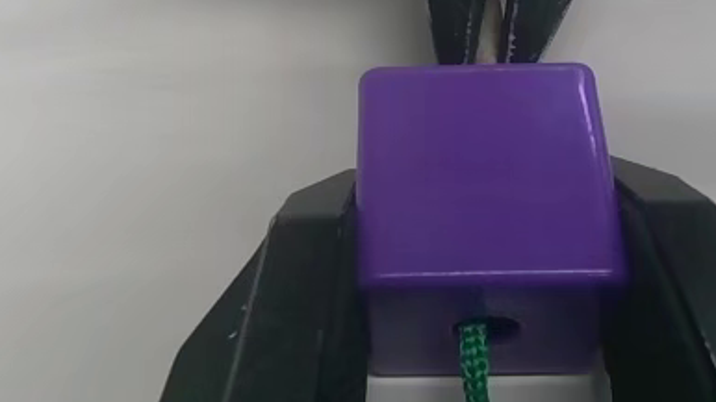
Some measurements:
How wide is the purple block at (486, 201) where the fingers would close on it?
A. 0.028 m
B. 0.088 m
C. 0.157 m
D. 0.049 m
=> A
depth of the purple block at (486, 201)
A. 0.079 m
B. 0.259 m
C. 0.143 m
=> A
